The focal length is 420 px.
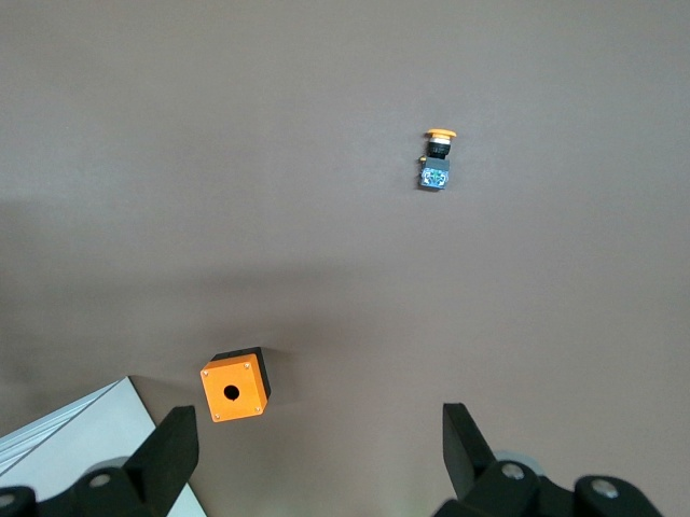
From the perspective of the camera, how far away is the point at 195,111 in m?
0.577

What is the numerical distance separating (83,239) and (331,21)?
0.469 m

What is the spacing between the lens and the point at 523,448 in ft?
2.096

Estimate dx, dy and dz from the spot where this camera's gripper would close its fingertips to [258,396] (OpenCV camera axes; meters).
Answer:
(-0.112, 0.128, 0.406)

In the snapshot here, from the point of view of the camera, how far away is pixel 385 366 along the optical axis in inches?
24.59

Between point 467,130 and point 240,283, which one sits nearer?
point 467,130

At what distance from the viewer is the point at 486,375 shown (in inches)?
24.53

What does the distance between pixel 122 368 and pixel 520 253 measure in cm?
61.7

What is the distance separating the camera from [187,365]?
2.065 feet

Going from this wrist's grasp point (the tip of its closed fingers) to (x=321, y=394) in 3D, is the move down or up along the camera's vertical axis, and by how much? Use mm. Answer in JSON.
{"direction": "down", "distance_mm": 145}

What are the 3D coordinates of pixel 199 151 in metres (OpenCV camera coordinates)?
(-0.208, -0.153, 0.585)

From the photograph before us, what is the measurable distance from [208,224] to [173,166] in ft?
0.312

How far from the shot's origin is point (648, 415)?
24.68 inches

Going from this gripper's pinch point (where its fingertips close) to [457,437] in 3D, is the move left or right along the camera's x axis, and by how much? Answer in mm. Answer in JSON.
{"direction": "right", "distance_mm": 44}

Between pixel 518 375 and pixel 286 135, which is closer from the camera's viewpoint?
pixel 286 135

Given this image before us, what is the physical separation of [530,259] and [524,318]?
8.8 centimetres

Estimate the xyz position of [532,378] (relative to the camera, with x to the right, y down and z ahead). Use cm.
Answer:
(27.7, 17.8, 62.2)

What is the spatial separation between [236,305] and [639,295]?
58.9 cm

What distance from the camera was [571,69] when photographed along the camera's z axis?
0.557m

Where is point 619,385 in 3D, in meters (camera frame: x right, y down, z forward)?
(0.408, 0.188, 0.621)

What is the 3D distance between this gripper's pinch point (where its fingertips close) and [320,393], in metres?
0.491

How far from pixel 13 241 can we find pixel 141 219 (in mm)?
196

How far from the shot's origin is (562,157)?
0.575m

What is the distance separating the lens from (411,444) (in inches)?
25.27
